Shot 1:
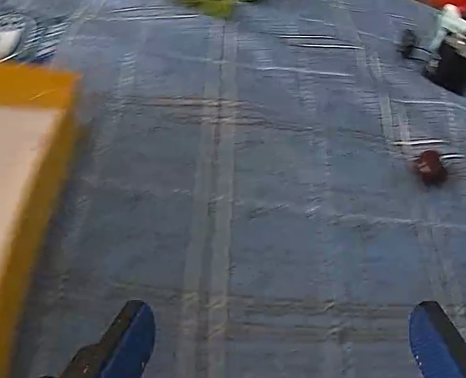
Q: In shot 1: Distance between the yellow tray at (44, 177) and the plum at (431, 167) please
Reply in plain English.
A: About 26.9cm, straight-line.
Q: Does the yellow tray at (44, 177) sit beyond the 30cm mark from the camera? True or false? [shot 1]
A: False
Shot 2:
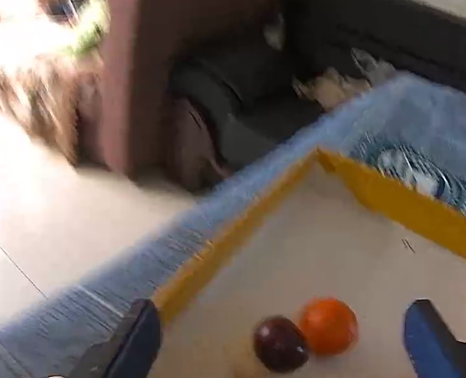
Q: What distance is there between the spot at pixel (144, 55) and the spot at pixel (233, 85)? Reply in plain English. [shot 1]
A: Straight line: 8.6cm.
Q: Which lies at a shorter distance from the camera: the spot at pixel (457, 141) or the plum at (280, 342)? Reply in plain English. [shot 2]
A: Pretty sure it's the plum at (280, 342).
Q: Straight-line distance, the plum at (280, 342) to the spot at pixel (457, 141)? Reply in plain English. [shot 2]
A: 45.9cm
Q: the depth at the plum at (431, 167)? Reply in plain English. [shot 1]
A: The camera is 28.0cm from the plum at (431, 167).
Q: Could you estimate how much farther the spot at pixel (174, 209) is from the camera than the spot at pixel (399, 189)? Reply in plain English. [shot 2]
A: Approximately 118.2cm.
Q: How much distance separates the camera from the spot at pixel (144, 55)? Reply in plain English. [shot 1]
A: Somewhere near 32.8cm.
